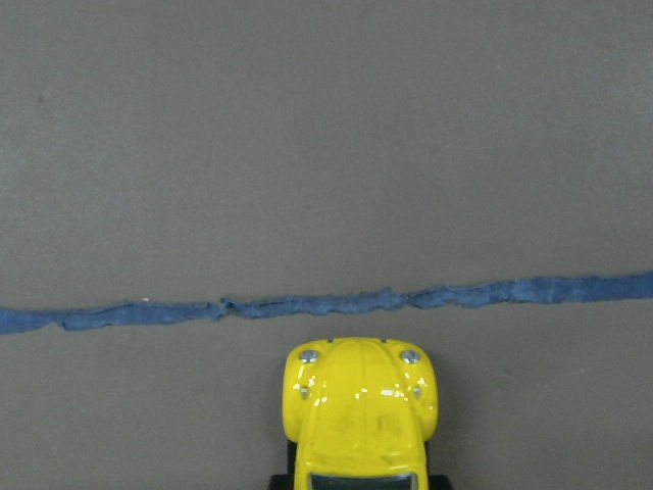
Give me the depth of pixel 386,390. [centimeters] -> 13.6 centimeters.
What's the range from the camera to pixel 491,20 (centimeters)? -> Close to 17.9 centimeters.
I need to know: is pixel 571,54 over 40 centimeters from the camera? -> No.
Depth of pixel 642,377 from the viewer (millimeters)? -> 168 millimeters.
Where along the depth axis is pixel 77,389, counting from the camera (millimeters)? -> Its depth is about 168 millimeters.
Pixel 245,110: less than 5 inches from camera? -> No.
